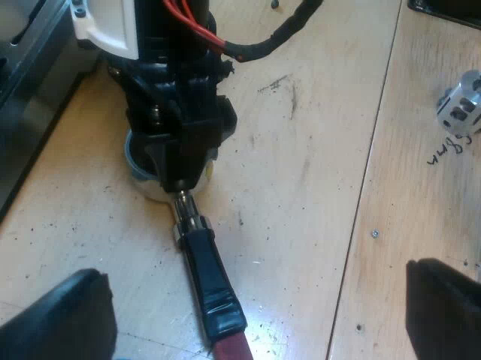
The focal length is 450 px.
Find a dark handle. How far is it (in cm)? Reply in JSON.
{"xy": [221, 310], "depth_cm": 28.4}
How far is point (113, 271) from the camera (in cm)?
31.0
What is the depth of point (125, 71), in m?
0.229
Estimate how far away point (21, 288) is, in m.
0.300
